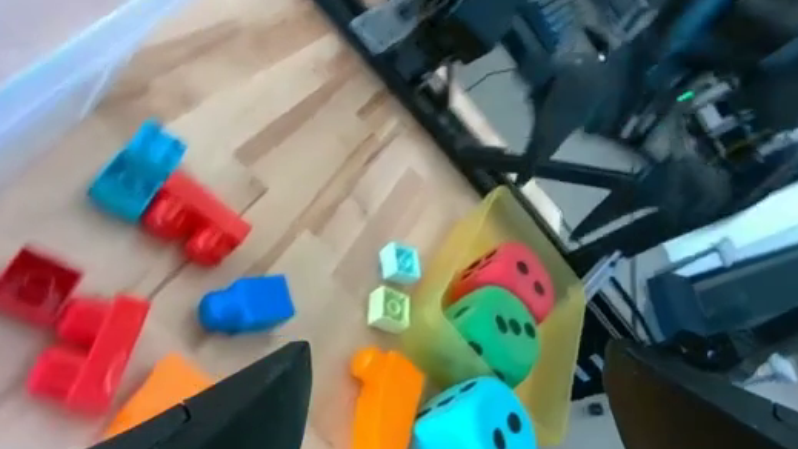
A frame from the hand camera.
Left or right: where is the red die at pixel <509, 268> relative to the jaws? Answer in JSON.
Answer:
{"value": "right"}
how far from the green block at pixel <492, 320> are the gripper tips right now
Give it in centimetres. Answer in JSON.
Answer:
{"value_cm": 33.5}
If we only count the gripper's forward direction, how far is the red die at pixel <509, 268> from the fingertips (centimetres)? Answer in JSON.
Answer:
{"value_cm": 37.1}
